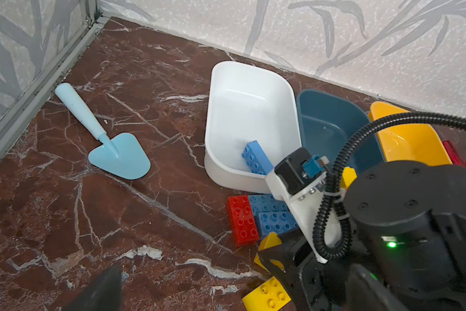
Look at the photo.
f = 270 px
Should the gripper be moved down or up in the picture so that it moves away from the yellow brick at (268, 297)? up
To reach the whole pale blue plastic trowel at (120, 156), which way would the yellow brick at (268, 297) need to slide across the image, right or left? left
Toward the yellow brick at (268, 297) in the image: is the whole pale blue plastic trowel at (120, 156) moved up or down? down
